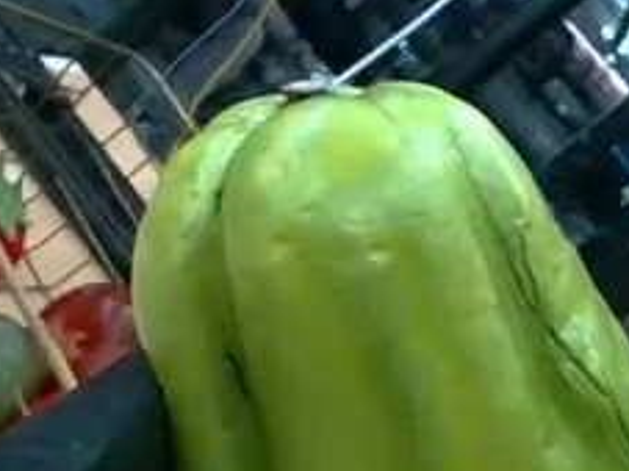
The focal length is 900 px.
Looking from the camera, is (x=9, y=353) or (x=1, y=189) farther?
(x=1, y=189)

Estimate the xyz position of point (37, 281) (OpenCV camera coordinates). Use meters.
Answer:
(-0.161, 0.027, 0.521)

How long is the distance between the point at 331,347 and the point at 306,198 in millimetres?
15

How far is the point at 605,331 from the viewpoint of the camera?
9.3 centimetres

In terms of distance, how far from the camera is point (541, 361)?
8.9 cm

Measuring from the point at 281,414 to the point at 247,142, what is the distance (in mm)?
28

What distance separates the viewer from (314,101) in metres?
0.096

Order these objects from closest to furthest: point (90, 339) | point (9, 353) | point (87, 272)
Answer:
point (9, 353) < point (90, 339) < point (87, 272)

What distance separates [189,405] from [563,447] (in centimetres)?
3.7

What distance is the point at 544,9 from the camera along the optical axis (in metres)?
1.049

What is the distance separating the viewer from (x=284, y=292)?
0.284 ft

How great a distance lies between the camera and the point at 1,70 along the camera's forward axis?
62.1 centimetres

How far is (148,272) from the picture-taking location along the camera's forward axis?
9.6 centimetres

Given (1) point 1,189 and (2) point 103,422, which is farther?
(1) point 1,189

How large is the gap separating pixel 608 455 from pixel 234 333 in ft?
0.127

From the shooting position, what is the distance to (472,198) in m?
0.091

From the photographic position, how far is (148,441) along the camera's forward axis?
3.57 inches

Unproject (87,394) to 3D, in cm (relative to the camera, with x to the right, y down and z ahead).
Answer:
(-2.3, 1.6, 9.0)

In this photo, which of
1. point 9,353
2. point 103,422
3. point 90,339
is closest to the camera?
point 103,422

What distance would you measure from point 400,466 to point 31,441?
1.33 inches

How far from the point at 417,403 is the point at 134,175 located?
2.019 ft

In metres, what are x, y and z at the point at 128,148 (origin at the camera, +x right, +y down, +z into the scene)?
(-0.146, -0.068, 0.705)
